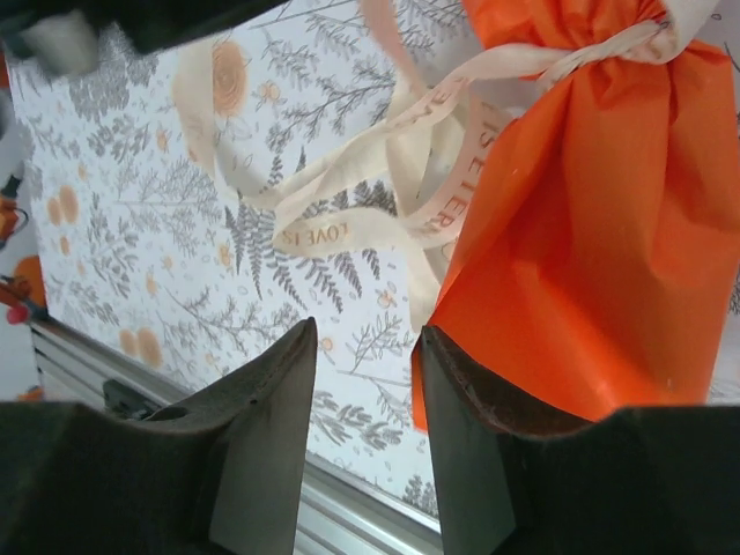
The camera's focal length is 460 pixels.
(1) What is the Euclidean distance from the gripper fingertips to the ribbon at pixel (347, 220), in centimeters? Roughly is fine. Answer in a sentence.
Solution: The gap from the gripper tips to the ribbon at pixel (347, 220) is around 13 centimeters.
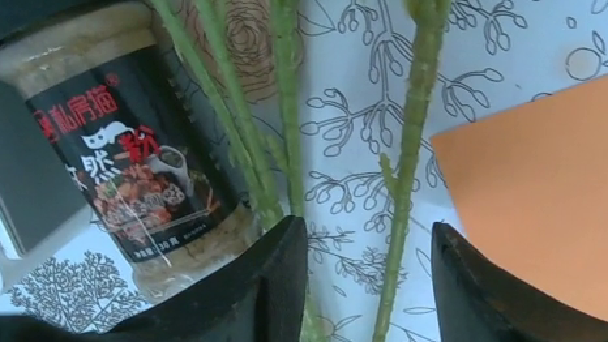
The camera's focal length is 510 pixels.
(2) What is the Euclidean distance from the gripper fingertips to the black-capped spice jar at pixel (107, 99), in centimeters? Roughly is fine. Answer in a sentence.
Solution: The gap from the gripper tips to the black-capped spice jar at pixel (107, 99) is around 8 centimeters.
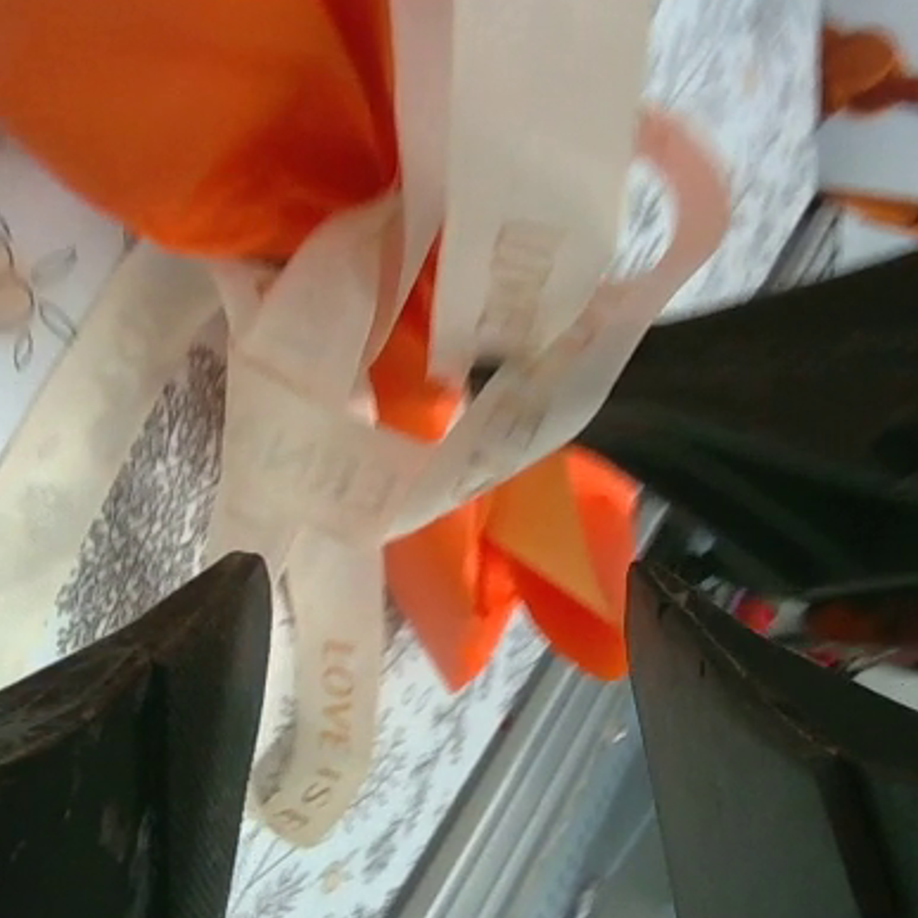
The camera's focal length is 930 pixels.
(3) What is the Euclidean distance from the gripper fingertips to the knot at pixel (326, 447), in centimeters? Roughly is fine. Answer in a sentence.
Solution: The gap from the gripper tips to the knot at pixel (326, 447) is around 4 centimeters.
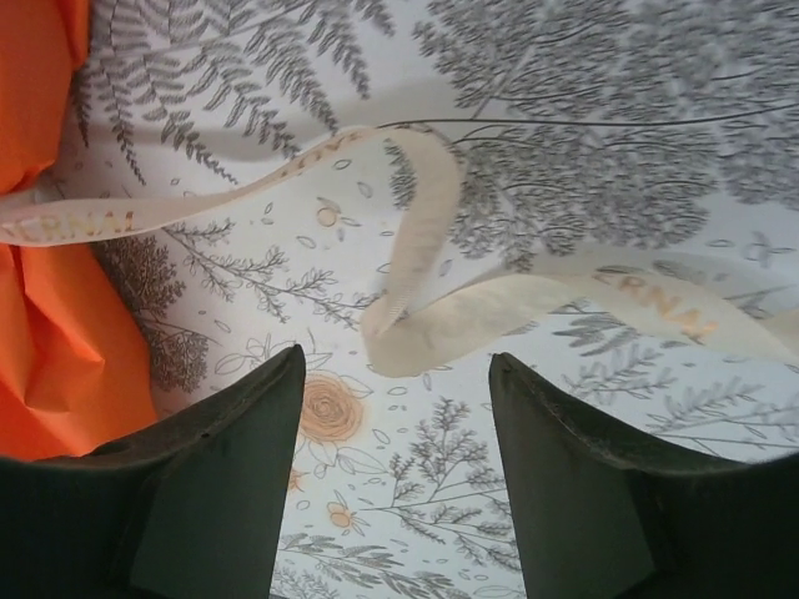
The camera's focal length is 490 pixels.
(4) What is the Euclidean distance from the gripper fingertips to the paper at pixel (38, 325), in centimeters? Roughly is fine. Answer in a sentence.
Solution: The gap from the gripper tips to the paper at pixel (38, 325) is around 14 centimeters.
